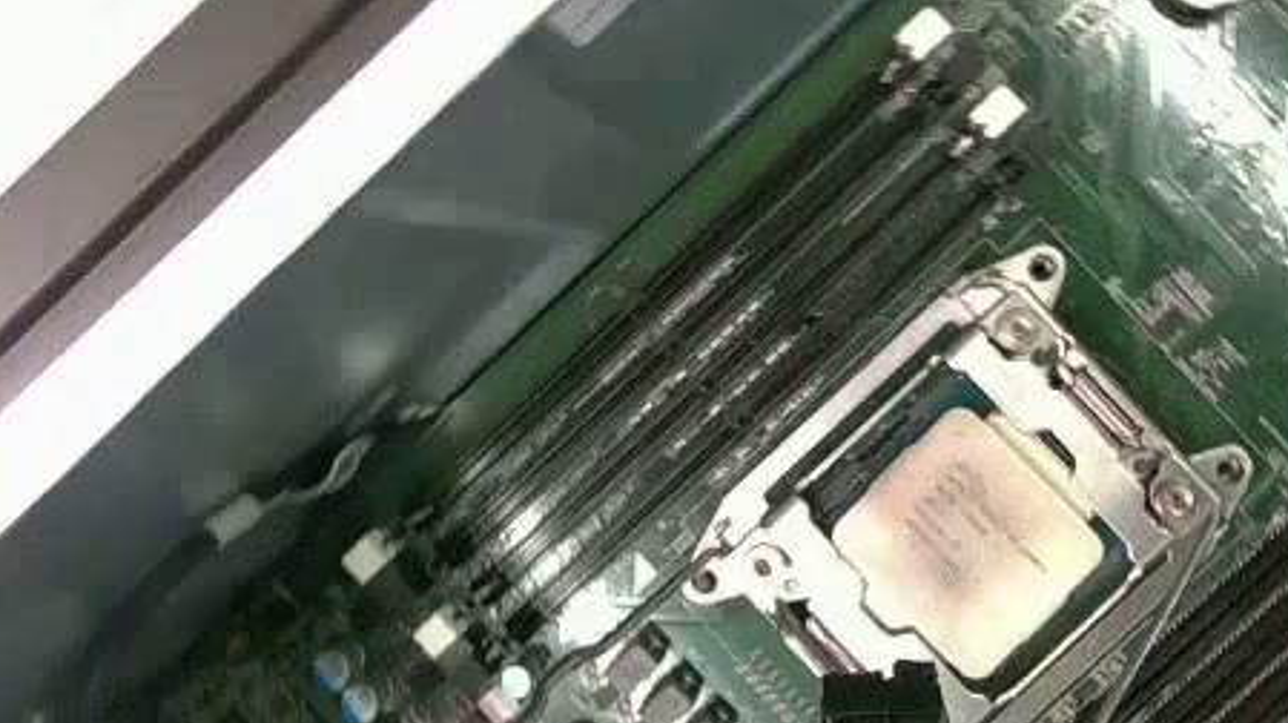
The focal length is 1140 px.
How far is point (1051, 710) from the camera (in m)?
0.229
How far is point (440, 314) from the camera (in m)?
0.179
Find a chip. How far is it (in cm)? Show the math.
Position in the image: (968, 543)
Edges: (883, 622), (1046, 472)
Size in the image = sqrt((1046 - 883)^2 + (622 - 472)^2) = 222 px
Actual size: about 4.4 cm
Distance = focal length * actual size / size in the image = 1140 * 4.4 / 222 = 22.6 cm
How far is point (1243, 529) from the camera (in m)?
0.229
